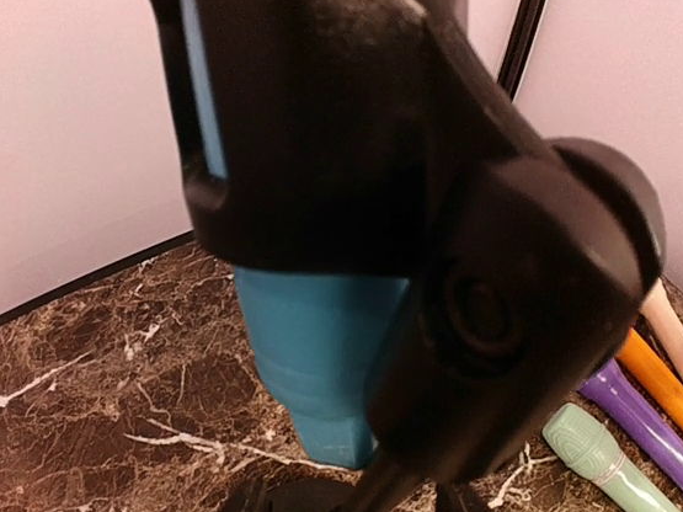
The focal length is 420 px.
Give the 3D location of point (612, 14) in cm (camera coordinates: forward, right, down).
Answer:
(46.9, 40.2, -36.6)

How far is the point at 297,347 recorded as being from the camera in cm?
6.1

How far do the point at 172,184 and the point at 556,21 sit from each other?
2.029ft

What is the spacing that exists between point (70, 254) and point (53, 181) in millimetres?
86

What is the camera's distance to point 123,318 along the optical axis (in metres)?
0.349

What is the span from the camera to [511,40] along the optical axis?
604 mm

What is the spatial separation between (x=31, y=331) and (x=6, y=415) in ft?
0.289

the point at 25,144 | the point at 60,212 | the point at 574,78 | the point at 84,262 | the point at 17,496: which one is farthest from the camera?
the point at 574,78

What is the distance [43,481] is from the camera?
23.2 cm

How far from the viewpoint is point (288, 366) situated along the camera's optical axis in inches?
2.54

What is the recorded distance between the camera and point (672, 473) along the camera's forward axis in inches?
10.46

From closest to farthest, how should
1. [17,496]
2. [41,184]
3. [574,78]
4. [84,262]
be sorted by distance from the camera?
1. [17,496]
2. [41,184]
3. [84,262]
4. [574,78]

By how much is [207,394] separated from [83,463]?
0.385 feet

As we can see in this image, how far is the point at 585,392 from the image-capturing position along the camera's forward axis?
1.063ft

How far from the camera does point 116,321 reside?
1.133 feet

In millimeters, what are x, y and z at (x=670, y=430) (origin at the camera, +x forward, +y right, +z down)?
(280, 301, 155)

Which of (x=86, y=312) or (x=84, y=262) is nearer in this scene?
(x=86, y=312)

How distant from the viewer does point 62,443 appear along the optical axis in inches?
10.12

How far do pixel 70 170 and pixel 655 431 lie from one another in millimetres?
578

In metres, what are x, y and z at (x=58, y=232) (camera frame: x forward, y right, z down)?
(0.347, -0.275, -0.026)

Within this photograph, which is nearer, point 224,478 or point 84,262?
point 224,478

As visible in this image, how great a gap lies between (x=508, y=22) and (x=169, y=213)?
585 millimetres
